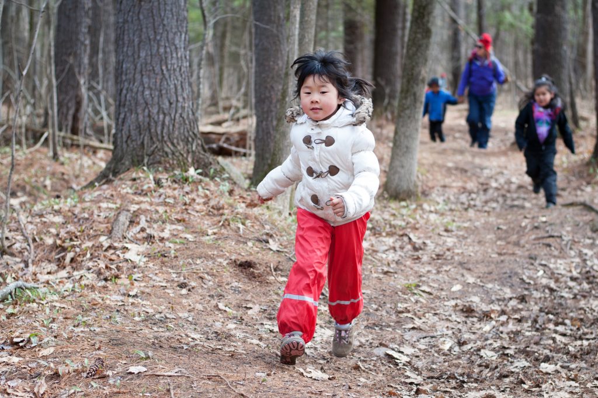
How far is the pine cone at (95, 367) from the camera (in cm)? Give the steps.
Edges: (101, 358), (87, 378)
Physical span ~ 13.2 cm
Span in pixels = sqrt((101 - 87)**2 + (378 - 358)**2) = 24 px
Focal length ~ 570 px
Depth = focal length * physical span / span in pixels = 570 * 13.2 / 24 = 313.5 cm
